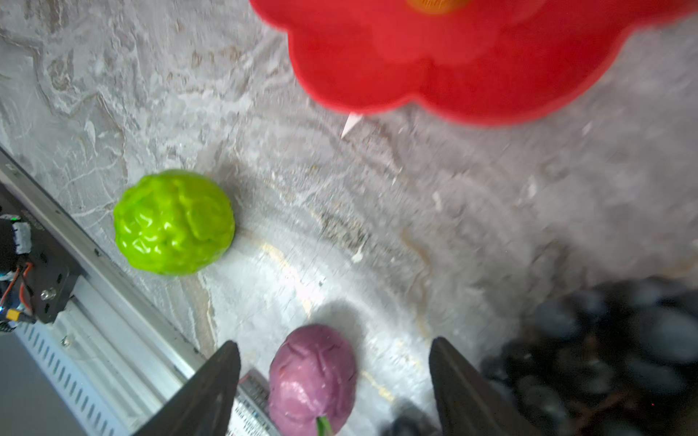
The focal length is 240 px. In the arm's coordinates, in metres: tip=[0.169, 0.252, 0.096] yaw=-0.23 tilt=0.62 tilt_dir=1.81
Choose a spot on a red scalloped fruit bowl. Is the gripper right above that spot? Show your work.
Red scalloped fruit bowl: at (493, 62)
Spot straight below the gripper: (366, 298)
Error right in the picture ≈ 0.084 m
Error up in the picture ≈ 0.143 m
Picture right, in the arm's axes = (cos(yaw), sin(yaw)) = (cos(-0.23), sin(-0.23)) = (0.974, -0.228)
Picture up, in the arm's axes = (-sin(yaw), cos(yaw)) = (0.228, 0.974)
Move = error right × picture right + error up × picture up = 0.084 × (0.974, -0.228) + 0.143 × (0.228, 0.974) = (0.114, 0.120) m
New position = tip + move = (0.169, 0.252) + (0.114, 0.120) = (0.283, 0.372) m
Length of the move = √(0.114² + 0.120²) = 0.166 m
Lined up (within 0.02 m)? 0.166 ≥ 0.02, so no
